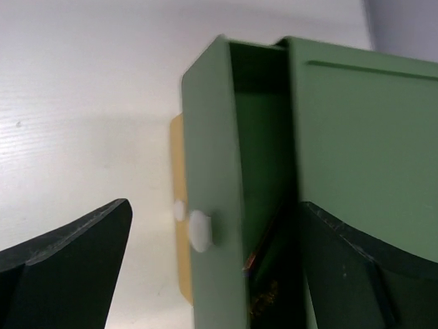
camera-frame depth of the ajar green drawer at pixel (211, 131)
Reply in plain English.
It's roughly 6.4 inches from the lens.
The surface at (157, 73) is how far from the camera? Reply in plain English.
14.0 inches or so.
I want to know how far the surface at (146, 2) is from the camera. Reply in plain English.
It's roughly 14.1 inches from the lens.
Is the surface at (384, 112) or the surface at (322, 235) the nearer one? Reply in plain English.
The surface at (322, 235) is nearer.
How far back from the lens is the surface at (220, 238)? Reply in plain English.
Approximately 6.1 inches.
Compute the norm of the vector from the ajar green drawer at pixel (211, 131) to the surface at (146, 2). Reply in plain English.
roughly 10.3 inches
